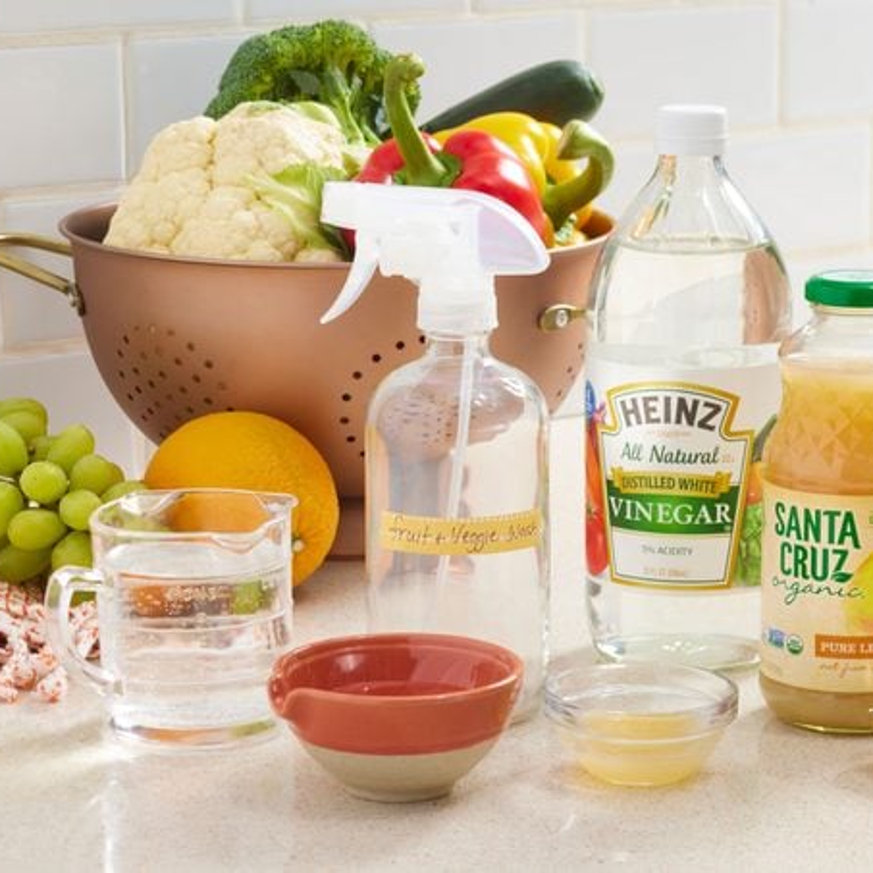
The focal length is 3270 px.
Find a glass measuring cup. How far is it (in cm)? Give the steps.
Position in the image: (184, 613)
Endpoints: (162, 746), (203, 490)
Span in the image = √((203 - 162)² + (746 - 490)²) = 259 px
Physical span ≈ 11.2 cm
Distance from the camera = focal length · physical span / span in the image = 3270 · 11.2 / 259 = 141.4 cm
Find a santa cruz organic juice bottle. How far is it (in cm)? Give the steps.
Position in the image: (852, 511)
Endpoints: (845, 731), (860, 272)
Span in the image = √((860 - 845)² + (731 - 272)²) = 459 px
Physical span ≈ 19.3 cm
Distance from the camera = focal length · physical span / span in the image = 3270 · 19.3 / 459 = 137.5 cm
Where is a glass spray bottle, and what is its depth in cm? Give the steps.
Position in the image: (453, 426)
Endpoints: (426, 191), (515, 715)
Span in the image = √((515 - 426)² + (715 - 191)²) = 532 px
Physical span ≈ 23.2 cm
Distance from the camera = focal length · physical span / span in the image = 3270 · 23.2 / 532 = 142.6 cm
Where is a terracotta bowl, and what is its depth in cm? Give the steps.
Position in the image: (397, 708)
Endpoints: (272, 708), (511, 708)
Span in the image = 511 - 272 = 239 px
Physical span ≈ 9.6 cm
Distance from the camera = focal length · physical span / span in the image = 3270 · 9.6 / 239 = 131.3 cm
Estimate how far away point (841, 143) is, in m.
2.133
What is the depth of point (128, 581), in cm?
140.1
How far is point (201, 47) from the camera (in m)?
1.801
